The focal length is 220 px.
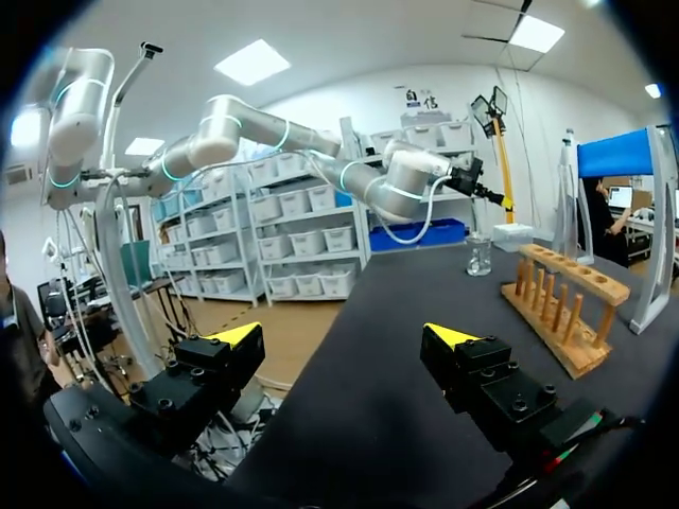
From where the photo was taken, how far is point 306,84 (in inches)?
89.26

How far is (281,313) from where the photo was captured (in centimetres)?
221.1

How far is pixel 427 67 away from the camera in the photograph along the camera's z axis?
1.91m

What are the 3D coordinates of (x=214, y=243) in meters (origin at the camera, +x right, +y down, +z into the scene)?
(-1.946, -0.065, 2.982)

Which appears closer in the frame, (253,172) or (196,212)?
(253,172)

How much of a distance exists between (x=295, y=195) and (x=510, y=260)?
196.8 centimetres

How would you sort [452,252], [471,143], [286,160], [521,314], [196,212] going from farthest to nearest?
[196,212]
[286,160]
[471,143]
[452,252]
[521,314]

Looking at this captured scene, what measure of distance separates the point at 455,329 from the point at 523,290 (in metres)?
0.15

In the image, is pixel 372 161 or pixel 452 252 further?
pixel 372 161

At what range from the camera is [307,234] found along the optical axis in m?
2.14

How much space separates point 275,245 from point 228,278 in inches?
39.20

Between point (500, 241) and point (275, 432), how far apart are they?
733 mm

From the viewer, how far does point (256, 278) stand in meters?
2.62

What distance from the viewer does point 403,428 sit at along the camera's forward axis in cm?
13.5

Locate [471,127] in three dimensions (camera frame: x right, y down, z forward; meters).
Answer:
(1.154, -1.085, 1.574)

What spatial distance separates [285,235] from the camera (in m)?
2.31

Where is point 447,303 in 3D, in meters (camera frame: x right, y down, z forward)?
(0.176, 0.096, 0.345)

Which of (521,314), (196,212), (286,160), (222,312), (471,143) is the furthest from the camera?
(196,212)

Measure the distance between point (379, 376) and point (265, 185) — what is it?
2.31 meters

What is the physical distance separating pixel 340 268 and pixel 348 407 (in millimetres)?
2121

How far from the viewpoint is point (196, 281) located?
2.77 metres

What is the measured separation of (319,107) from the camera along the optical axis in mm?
2369
